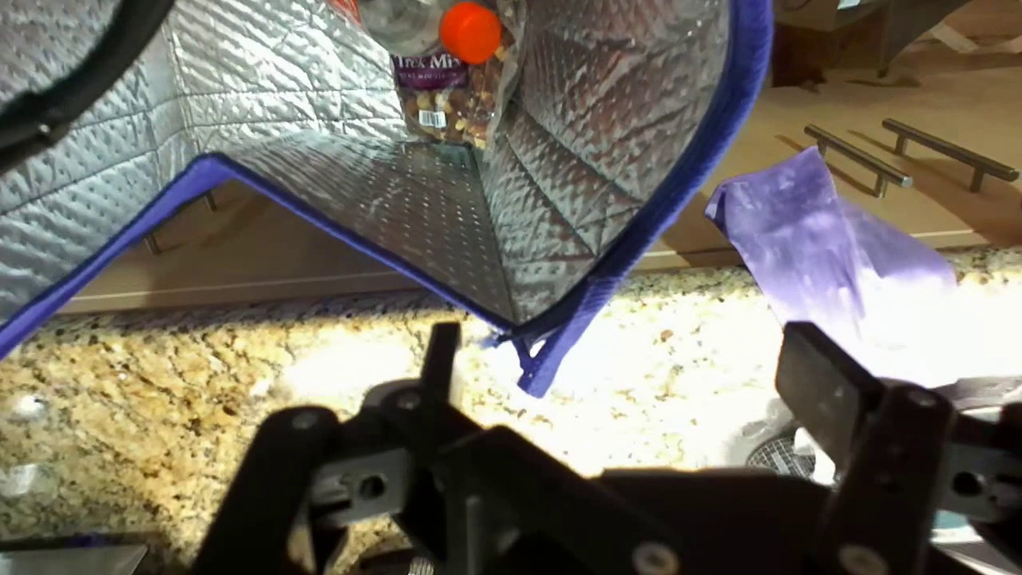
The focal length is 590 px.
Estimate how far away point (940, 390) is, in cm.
42.5
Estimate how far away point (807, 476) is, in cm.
44.1
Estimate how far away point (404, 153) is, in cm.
48.2
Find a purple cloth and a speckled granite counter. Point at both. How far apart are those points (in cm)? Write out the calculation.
Purple cloth: pixel (814, 232), depth ≈ 37.9 cm
Speckled granite counter: pixel (639, 416), depth ≈ 43.4 cm
Difference across the image ≈ 16.6 cm
Depth difference = 43.4 − 37.9 = 5.5 cm
Straight-line distance = √(difference across the image² + depth difference²) = √(16.6² + 5.5²) = 17.5 cm
